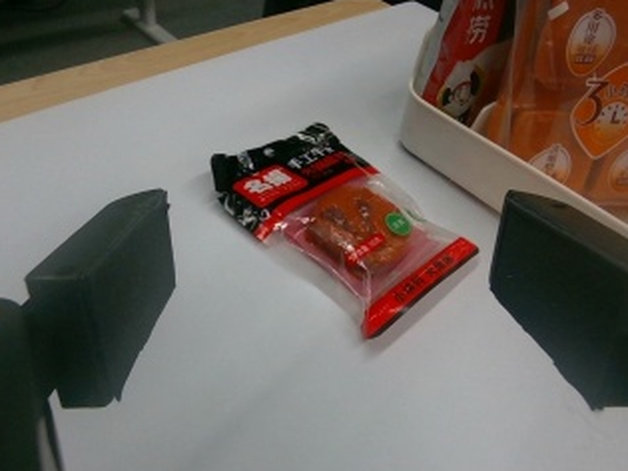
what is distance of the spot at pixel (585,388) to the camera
About 7.9 cm from the camera.
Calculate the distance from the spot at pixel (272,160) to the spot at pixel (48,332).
About 24.7 cm.
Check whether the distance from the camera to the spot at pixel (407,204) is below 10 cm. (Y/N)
N
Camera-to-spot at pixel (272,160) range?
Somewhere near 30.5 cm.
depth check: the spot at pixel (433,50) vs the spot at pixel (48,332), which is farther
That's the spot at pixel (433,50).
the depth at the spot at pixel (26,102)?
Maybe 33.3 cm.
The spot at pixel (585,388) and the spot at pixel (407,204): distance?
It comes to 21.8 cm.
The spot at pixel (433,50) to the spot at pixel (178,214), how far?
It comes to 20.3 cm.
